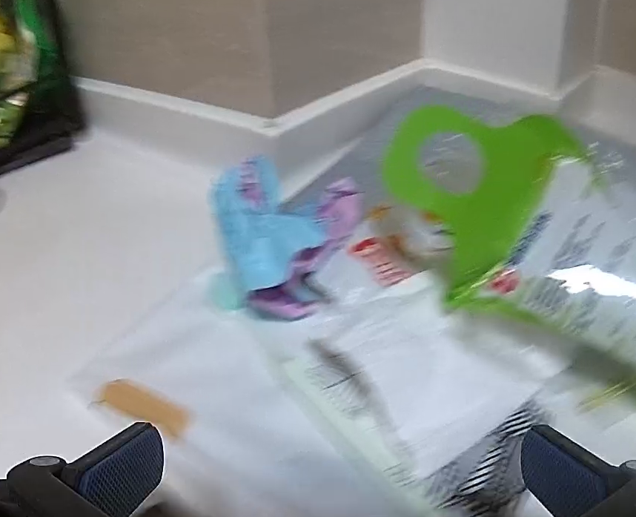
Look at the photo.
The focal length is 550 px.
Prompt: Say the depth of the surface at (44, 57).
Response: 0.492 m

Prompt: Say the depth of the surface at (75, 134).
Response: 0.511 m

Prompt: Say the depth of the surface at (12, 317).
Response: 0.273 m

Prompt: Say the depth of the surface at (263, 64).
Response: 0.384 m

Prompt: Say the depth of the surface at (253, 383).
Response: 0.215 m

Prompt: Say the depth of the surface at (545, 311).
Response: 0.231 m

